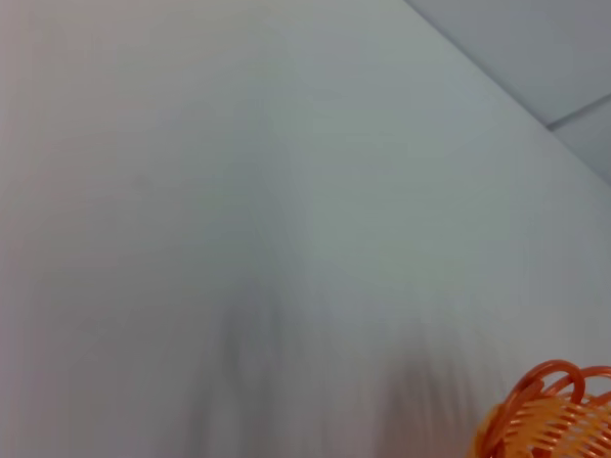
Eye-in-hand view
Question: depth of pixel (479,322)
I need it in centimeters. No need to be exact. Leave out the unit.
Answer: 30

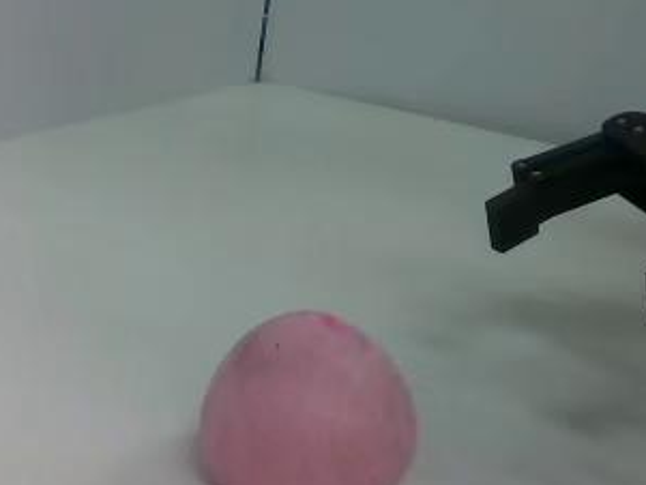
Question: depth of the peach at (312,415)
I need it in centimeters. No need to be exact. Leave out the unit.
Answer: 35

